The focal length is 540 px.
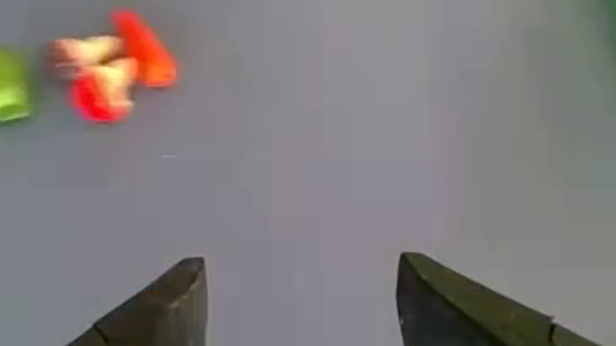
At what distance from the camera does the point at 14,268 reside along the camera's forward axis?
0.228 meters

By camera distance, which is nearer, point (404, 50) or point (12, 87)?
point (12, 87)

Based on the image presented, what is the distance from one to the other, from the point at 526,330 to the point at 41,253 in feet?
0.712

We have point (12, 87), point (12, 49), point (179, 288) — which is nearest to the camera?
point (179, 288)

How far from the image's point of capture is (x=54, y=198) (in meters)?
0.243

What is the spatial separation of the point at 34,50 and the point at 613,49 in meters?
0.305

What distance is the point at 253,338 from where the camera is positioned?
8.97 inches

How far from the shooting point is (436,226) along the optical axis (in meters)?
0.258

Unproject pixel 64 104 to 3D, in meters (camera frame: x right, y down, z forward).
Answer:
(-0.123, -0.035, 0.264)

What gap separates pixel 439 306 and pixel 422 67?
222 mm

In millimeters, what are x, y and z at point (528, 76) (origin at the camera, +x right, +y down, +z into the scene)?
(111, -49, 296)

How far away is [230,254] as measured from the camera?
0.793ft

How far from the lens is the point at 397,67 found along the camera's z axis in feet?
0.957

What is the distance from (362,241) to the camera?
0.823ft

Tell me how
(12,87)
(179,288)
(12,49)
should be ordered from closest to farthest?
(179,288)
(12,87)
(12,49)

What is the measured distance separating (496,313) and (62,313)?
0.199m

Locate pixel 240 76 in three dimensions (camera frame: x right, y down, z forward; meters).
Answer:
(-0.035, -0.050, 0.280)

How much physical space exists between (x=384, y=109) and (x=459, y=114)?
37 mm

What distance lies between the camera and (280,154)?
26.5 centimetres

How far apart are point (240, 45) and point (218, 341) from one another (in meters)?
0.152

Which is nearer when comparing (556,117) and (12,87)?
(12,87)

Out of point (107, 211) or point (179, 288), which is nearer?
point (179, 288)

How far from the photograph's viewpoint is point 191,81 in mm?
276
